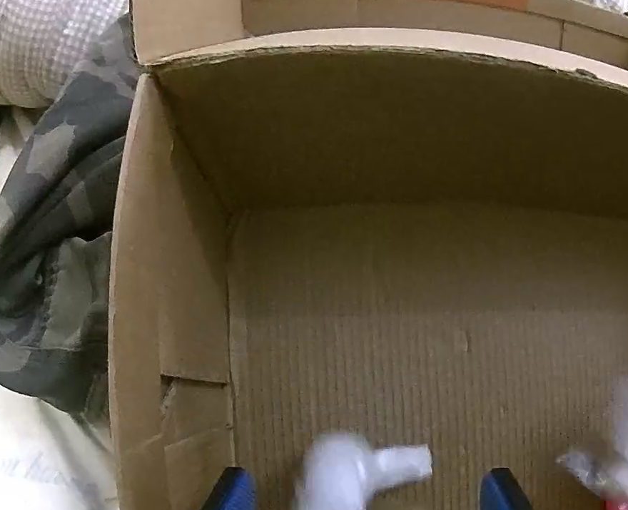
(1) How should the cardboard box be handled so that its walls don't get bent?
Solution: Gently, without squeezing the sides.
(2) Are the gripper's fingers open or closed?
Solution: The gripper is open, with its two dark blue tips apart.
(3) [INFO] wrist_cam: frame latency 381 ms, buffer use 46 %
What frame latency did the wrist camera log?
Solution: The logged frame latency was 381 ms.
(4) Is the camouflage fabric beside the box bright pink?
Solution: No, it's dark green and grey.
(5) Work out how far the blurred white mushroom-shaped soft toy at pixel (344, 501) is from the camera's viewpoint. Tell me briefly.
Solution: Somewhere near 0.147 m.
